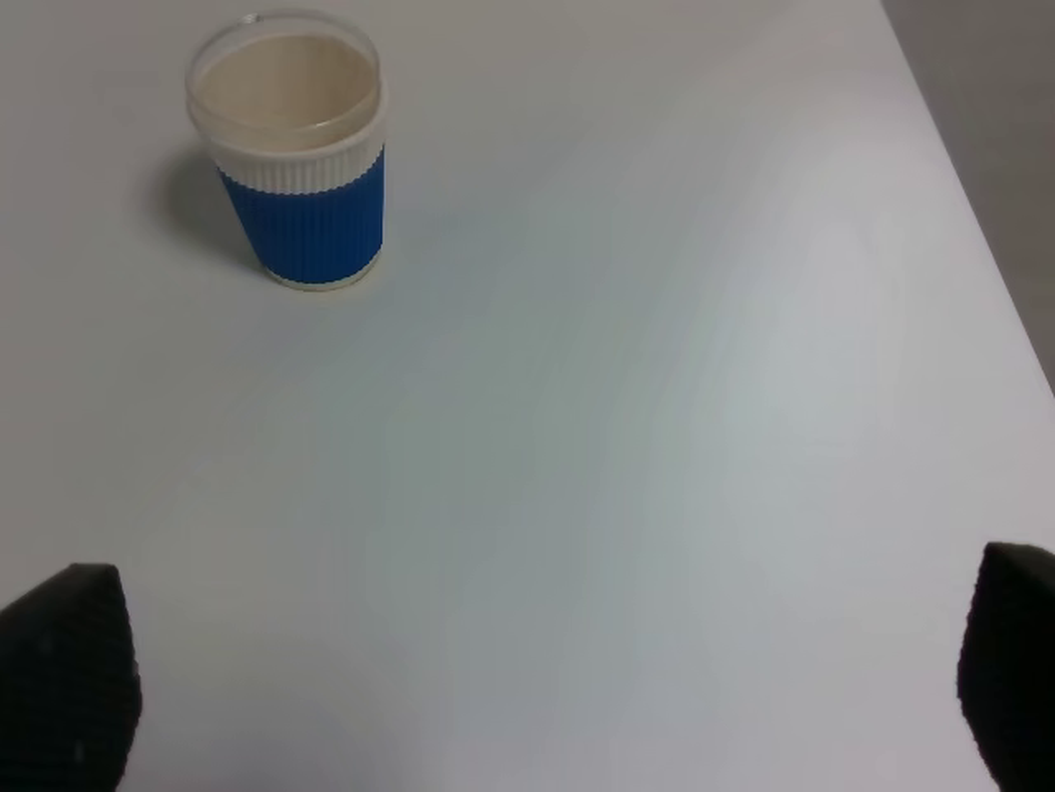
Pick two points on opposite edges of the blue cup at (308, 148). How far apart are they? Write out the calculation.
Physical size ≈ 7.0 cm
Edges: (206, 148), (384, 148)
Size in pixels = 384 − 206 = 178 px
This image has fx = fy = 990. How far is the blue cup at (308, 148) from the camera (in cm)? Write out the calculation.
Distance from the camera = focal length × physical size ÷ size in pixels = 990 × 7.0 ÷ 178 = 38.9 cm
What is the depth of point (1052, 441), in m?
0.44
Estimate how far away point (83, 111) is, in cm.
52.8
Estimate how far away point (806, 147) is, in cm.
54.6
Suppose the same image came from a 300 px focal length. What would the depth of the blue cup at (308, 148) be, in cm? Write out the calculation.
Distance from the camera = focal length × physical size ÷ size in pixels = 300 × 7.0 ÷ 178 = 11.8 cm
